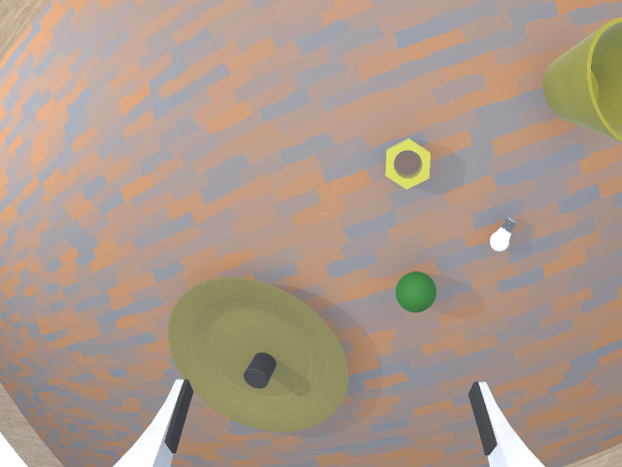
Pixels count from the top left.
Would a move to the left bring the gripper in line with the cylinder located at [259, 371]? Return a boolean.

True

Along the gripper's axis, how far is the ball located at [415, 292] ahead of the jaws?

193 millimeters along the approach axis.

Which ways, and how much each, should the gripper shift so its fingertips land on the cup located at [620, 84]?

The cup located at [620, 84] is 251 millimeters to the right, 83 millimeters up and 206 millimeters forward.

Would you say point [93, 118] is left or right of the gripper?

Going by the photo, left.

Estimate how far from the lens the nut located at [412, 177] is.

It's 318 millimeters away.

